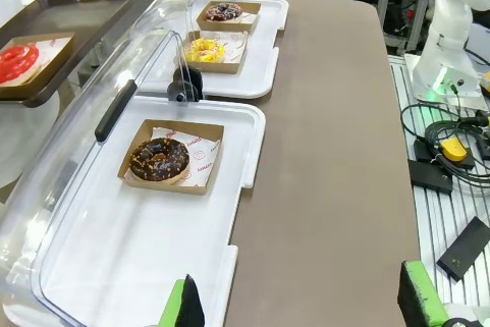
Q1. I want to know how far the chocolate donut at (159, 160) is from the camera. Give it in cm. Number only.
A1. 54.9

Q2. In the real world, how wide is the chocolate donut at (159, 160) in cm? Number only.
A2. 9.1

